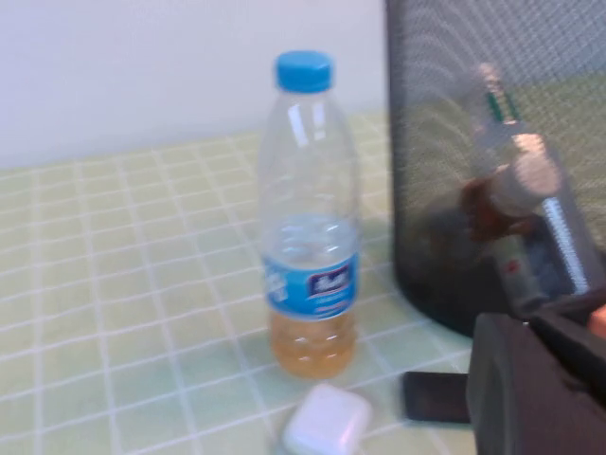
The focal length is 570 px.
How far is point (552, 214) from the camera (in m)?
0.398
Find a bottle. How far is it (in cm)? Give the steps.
Pixel: (308, 161)
Endpoints: (259, 214), (357, 214)
Apparent span = 357 − 259 = 98 px
Real span ≈ 6.0 cm
Depth = focal length × real span / apparent span = 570 × 6.0 / 98 = 34.9 cm
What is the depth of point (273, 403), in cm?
39.7
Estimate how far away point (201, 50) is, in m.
0.695
